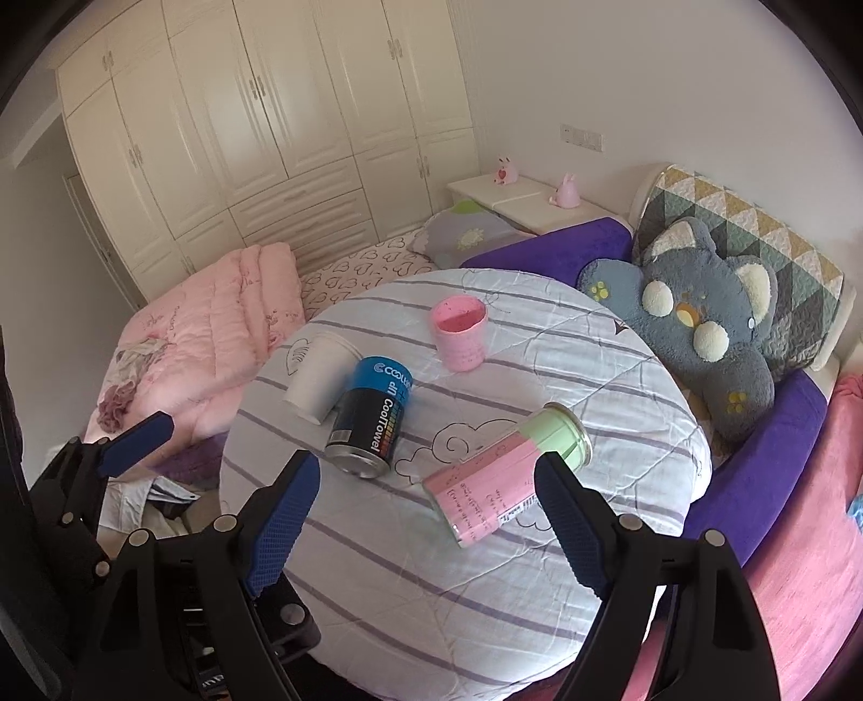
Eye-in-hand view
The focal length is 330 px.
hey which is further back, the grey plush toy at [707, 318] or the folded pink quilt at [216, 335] the folded pink quilt
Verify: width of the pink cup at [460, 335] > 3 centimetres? yep
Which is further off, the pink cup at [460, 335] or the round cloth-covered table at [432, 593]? the pink cup
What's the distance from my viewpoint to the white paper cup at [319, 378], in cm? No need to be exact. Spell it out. thirty-six centimetres
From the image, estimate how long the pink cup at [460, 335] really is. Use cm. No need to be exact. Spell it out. nine centimetres
